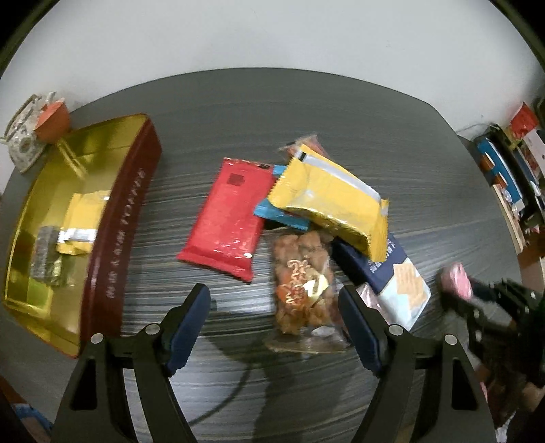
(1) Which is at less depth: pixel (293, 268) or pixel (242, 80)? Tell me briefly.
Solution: Should be pixel (293, 268).
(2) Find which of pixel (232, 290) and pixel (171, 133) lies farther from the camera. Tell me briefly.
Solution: Pixel (171, 133).
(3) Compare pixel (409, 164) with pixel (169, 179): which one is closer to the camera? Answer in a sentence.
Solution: That would be pixel (169, 179).
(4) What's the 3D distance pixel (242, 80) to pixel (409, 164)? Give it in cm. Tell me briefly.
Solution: Estimated: 30.3 cm.
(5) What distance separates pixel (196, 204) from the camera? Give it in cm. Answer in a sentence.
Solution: The camera is 18.2 cm from pixel (196, 204).
